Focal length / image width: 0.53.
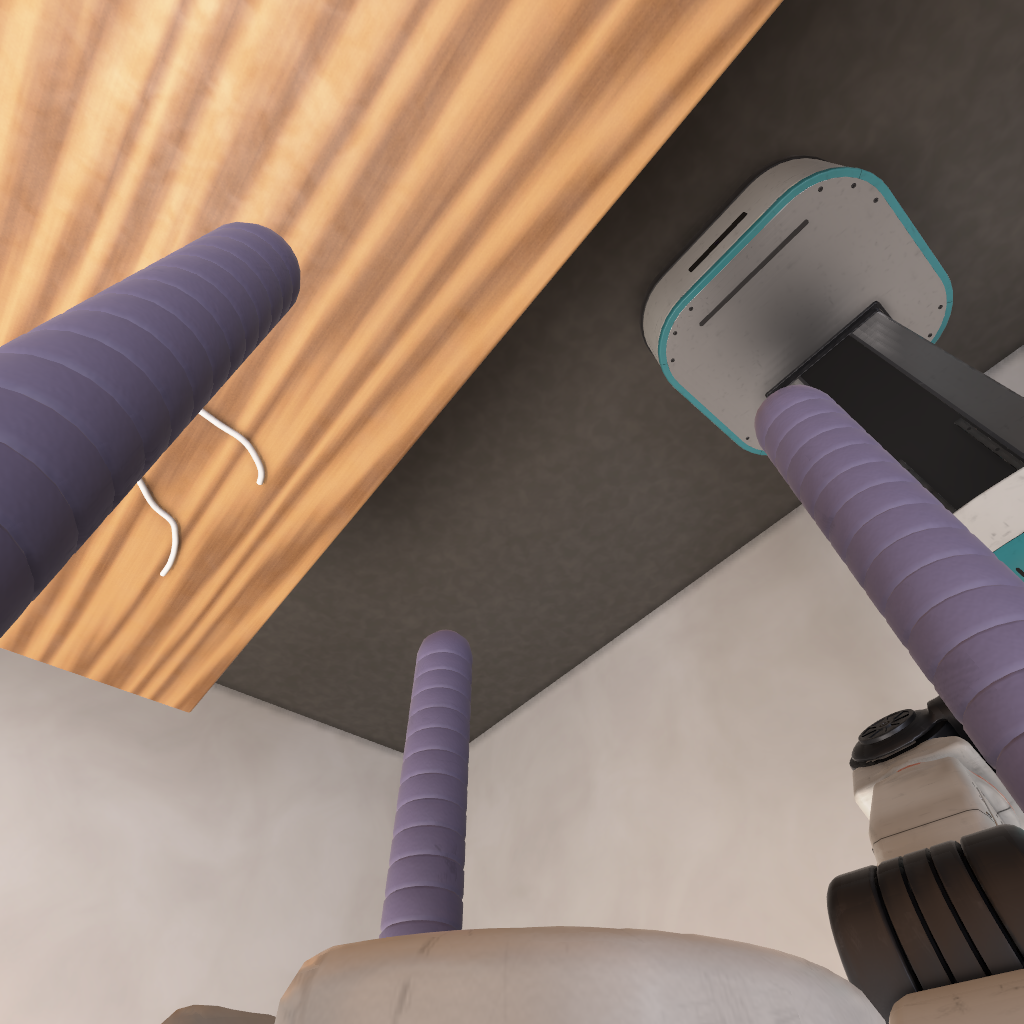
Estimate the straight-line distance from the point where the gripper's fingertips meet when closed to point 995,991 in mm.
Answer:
265

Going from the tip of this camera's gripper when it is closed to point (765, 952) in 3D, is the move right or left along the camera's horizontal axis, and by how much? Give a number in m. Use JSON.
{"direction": "right", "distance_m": 0.020}

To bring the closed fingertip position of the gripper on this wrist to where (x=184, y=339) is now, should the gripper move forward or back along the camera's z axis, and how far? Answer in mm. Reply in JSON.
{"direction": "back", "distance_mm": 73}

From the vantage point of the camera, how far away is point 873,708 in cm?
131.5

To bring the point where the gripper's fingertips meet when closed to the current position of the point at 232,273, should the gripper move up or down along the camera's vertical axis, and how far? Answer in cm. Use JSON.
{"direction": "up", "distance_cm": 2.4}

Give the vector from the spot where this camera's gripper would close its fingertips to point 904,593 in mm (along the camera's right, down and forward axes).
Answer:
(58, 23, -60)

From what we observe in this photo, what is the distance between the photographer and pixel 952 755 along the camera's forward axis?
481 mm

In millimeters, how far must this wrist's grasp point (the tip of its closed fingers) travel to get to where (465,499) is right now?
1580

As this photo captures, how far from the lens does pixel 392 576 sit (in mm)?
1899

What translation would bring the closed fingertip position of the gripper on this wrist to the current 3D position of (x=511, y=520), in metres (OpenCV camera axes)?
(0.000, 0.038, 1.629)

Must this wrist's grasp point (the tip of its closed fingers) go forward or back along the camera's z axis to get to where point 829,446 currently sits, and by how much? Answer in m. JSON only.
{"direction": "back", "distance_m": 0.036}

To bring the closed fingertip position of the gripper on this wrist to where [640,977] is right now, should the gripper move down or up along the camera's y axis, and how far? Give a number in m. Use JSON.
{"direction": "down", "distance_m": 0.040}

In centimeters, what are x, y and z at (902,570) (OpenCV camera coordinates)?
(5.7, 0.9, 8.2)

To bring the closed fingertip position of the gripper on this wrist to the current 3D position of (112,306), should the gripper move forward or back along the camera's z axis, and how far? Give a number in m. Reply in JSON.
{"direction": "back", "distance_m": 0.078}

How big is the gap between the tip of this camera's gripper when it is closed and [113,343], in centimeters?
9.1

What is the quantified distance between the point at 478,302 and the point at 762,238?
0.716m

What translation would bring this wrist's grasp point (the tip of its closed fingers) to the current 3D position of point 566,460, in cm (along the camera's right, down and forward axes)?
(16.0, -13.8, 150.0)

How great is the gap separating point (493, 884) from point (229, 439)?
6.276 ft

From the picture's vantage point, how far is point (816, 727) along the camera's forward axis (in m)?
1.394

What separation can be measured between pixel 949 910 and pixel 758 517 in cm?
166.8
